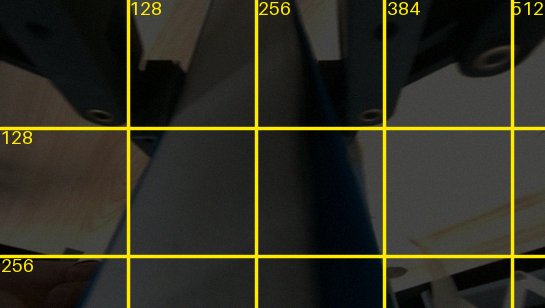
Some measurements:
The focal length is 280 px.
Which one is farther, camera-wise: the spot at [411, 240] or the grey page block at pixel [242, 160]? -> the spot at [411, 240]
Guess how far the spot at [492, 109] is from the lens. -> 8.1 inches
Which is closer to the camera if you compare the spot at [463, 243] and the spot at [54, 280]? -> the spot at [54, 280]
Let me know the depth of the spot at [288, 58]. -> 3.2 inches
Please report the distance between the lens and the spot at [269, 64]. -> 3.1 inches
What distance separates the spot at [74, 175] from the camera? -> 10.2 inches
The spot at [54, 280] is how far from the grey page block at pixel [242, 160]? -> 6.7 inches
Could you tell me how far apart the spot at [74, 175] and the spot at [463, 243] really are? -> 18.0 inches
